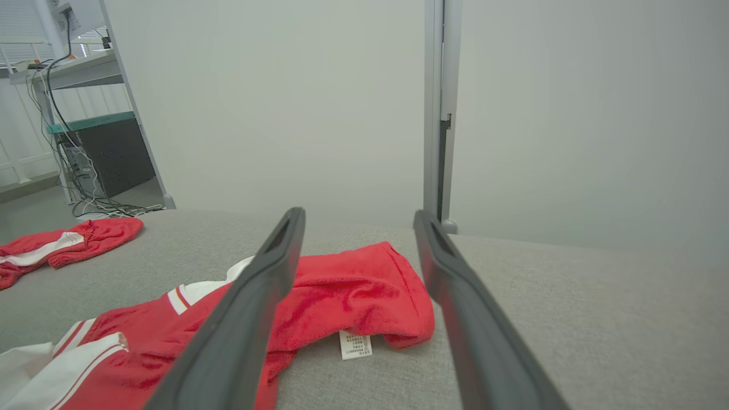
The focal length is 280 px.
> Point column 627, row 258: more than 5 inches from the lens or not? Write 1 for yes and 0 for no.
1
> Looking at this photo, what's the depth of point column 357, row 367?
0.217 metres
